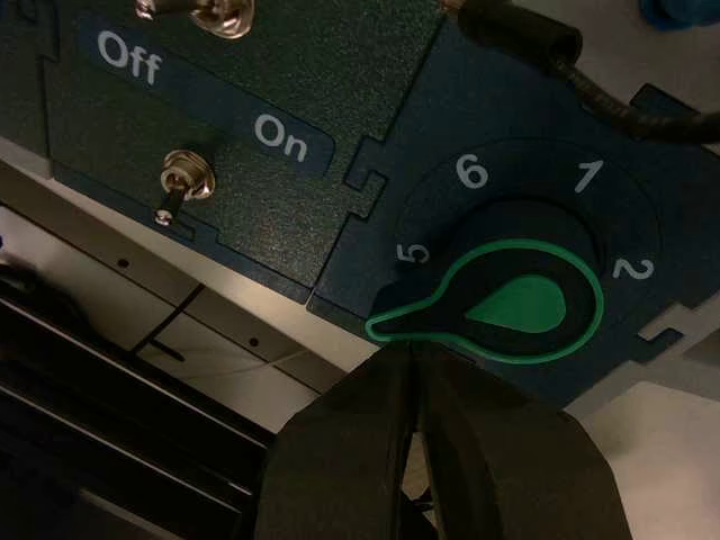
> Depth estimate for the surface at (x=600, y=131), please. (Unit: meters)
0.109 meters.
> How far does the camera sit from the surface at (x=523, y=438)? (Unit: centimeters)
7.6 centimeters.
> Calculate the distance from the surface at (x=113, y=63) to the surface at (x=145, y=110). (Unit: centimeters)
1.4 centimeters.
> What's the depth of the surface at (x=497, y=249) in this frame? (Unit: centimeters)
11.3 centimeters.
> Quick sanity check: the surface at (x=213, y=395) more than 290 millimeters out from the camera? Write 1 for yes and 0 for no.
1
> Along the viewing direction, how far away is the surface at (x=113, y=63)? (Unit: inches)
5.3 inches.
